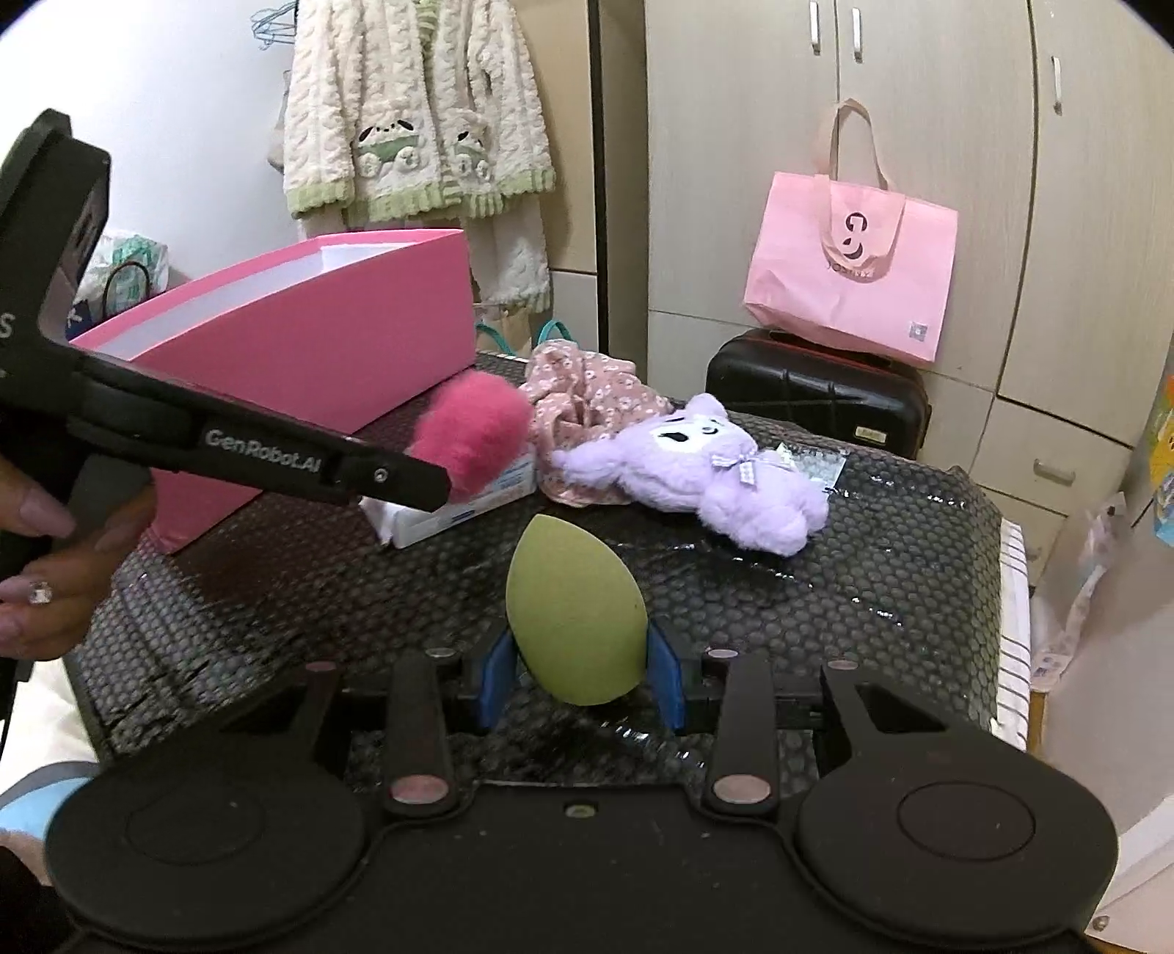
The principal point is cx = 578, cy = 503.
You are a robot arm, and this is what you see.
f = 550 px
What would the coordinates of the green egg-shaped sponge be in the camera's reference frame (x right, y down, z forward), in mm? [0, 25, 133]
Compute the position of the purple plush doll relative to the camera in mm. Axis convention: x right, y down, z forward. [47, -20, 233]
